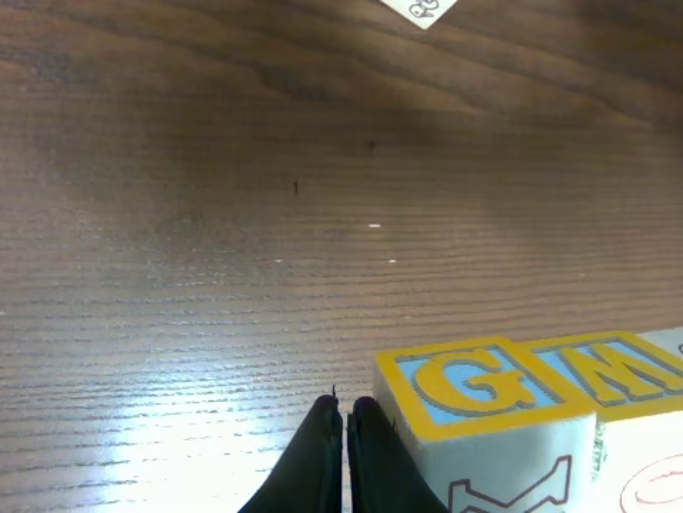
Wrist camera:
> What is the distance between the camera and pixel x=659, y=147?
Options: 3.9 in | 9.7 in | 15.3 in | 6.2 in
9.7 in
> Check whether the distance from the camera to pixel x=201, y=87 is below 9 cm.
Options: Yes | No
No
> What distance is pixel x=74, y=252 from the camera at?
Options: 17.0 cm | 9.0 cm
17.0 cm
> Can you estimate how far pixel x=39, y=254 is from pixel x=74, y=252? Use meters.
0.012 m
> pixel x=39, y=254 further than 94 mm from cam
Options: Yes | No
Yes
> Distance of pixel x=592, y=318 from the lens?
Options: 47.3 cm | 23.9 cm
23.9 cm
